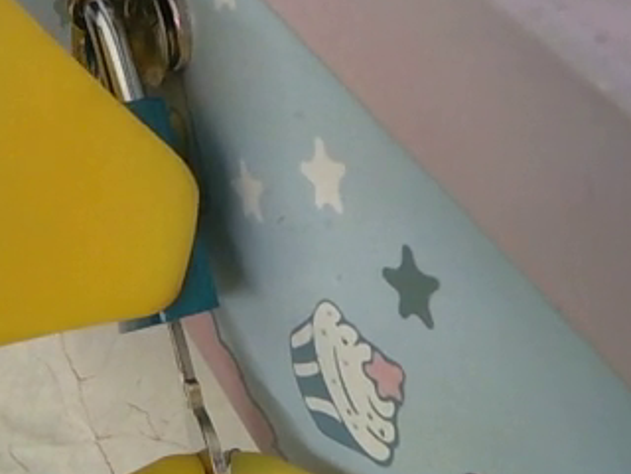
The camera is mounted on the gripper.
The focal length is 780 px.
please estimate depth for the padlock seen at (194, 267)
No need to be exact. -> 9 centimeters
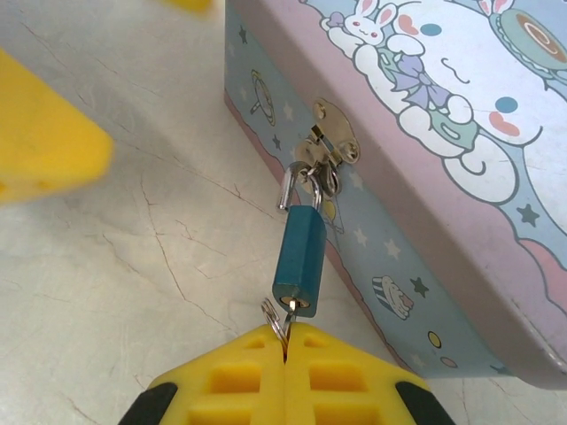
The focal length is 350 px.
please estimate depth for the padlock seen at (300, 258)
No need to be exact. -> 9 centimeters
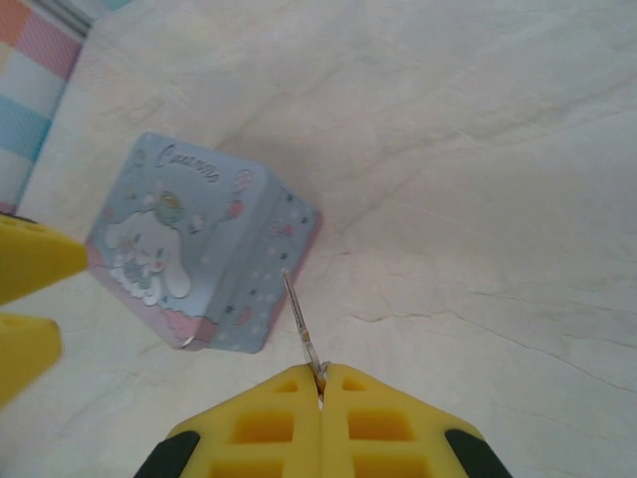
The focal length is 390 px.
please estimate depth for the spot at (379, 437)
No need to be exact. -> 7 centimeters
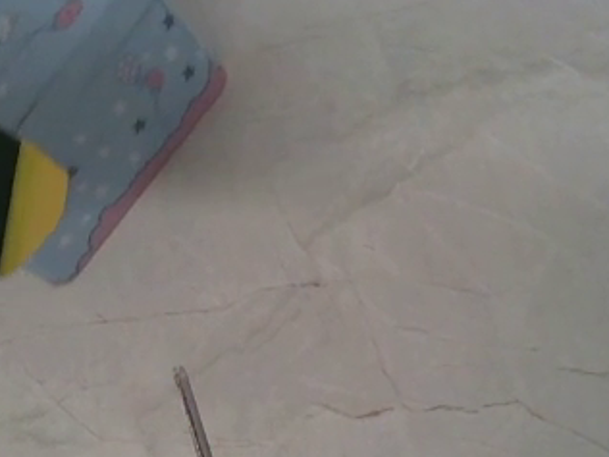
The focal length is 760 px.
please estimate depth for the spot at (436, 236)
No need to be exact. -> 27 centimeters
